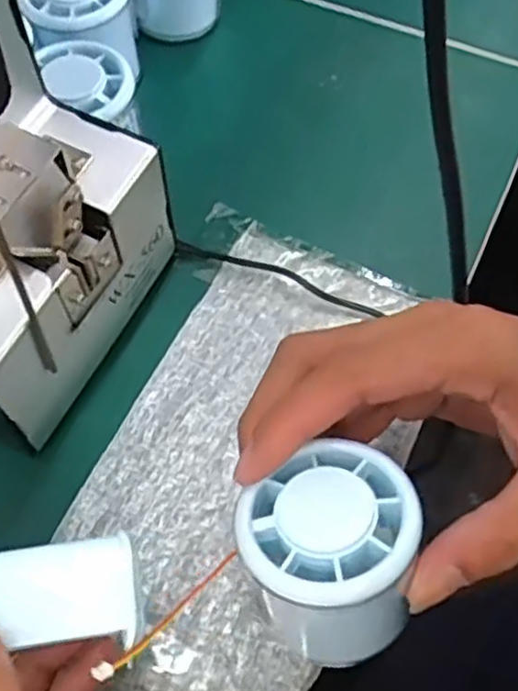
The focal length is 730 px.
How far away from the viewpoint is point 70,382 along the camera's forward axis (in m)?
0.312

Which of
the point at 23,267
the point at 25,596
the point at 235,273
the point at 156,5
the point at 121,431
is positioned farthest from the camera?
the point at 156,5

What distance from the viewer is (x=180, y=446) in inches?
12.87

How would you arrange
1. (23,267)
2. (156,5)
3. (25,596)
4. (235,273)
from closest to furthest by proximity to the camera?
(25,596), (23,267), (235,273), (156,5)

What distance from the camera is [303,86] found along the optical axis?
0.430 metres

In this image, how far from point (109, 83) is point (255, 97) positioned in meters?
0.112

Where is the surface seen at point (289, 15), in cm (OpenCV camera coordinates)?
(1.9, -20.5, 45.9)

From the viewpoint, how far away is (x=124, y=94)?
355 millimetres

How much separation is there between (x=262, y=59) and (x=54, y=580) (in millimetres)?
336

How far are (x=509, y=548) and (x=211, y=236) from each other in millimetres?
220

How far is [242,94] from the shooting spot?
0.446 meters

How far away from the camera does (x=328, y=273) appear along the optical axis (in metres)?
0.368

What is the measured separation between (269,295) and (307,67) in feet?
0.520

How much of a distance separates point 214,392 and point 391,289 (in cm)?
10.2

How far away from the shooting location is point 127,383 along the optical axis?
35.0 centimetres

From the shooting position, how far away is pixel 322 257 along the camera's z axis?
37.2 centimetres

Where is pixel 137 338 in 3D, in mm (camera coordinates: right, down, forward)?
(-59, -4, 360)

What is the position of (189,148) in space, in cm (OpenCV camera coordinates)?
(-4.3, -12.0, 45.2)

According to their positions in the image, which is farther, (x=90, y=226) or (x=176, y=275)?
(x=176, y=275)

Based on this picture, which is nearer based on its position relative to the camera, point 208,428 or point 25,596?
point 25,596

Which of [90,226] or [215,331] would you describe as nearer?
[90,226]

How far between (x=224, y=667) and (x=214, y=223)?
214mm

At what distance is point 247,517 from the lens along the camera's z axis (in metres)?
0.231
